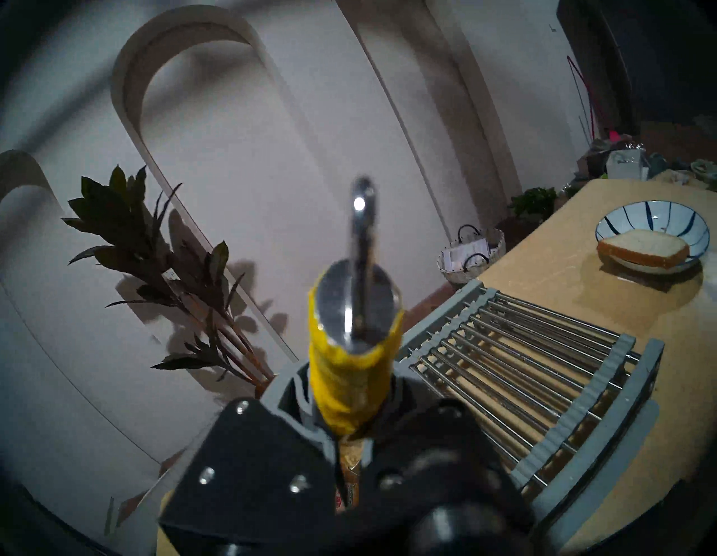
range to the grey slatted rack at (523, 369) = 0.31m
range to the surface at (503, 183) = 2.08m
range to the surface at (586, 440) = 0.16m
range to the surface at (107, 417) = 1.46m
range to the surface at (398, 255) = 1.74m
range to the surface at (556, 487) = 0.14m
